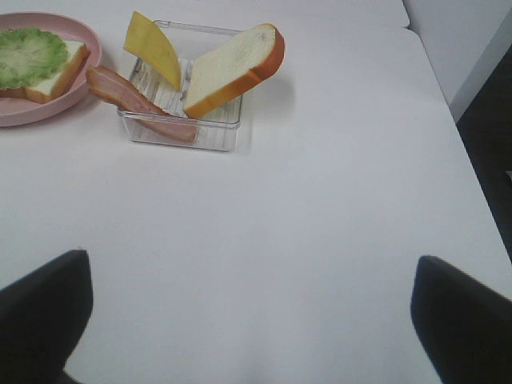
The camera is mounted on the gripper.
Q1. Does a push to the right in the image carry the yellow cheese slice at (x=146, y=42) away from or toward the bread slice at (x=251, y=56)?
A. away from
B. toward
A1. B

Q2. Horizontally speaking, is the bread slice at (x=251, y=56) between the yellow cheese slice at (x=146, y=42) and the left edge of the image?
A. yes
B. no
A2. B

Q3. From the camera's point of view, which way should the gripper move to get away from the reddish-brown bacon strip, right or left?
A. right
B. left
A3. A

Q4. Is the statement 'the reddish-brown bacon strip is to the left of the gripper, as the camera sees it' false or true?
A. true
B. false
A4. A

